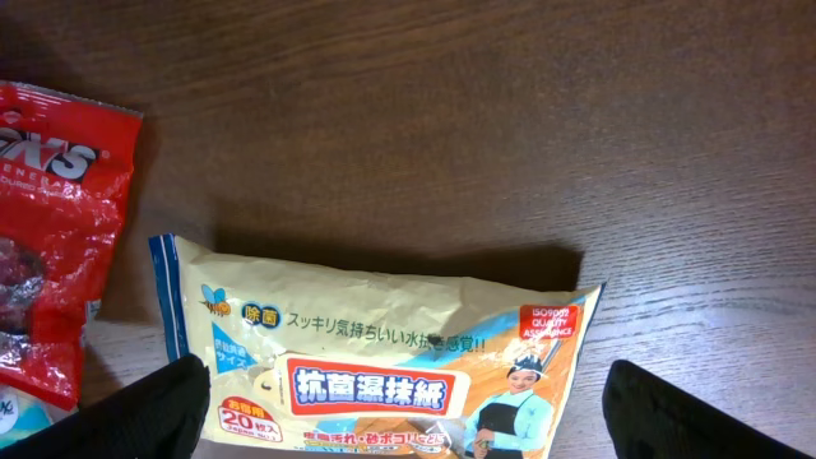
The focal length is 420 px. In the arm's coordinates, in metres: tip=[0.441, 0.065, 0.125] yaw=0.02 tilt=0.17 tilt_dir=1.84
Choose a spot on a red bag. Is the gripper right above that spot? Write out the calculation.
Red bag: at (66, 134)
Spot straight below the gripper: (416, 230)
Offset right in the picture: about -0.175 m
Offset up in the picture: about 0.050 m
Picture right, in the arm's axes = (cos(yaw), sin(yaw)) = (cos(0.02), sin(0.02)) = (1.000, 0.020)
Picture up, in the arm's axes = (-sin(yaw), cos(yaw)) = (-0.020, 1.000)
Move = offset right * picture right + offset up * picture up = -0.175 * (1.000, 0.020) + 0.050 * (-0.020, 1.000) = (-0.176, 0.046) m
Goal = tip + move = (0.441, 0.065) + (-0.176, 0.046) = (0.265, 0.111) m
Length of the move = sqrt((-0.176)^2 + 0.046^2) = 0.182 m
Lined up (within 0.02 m)? 0.182 >= 0.02, so no
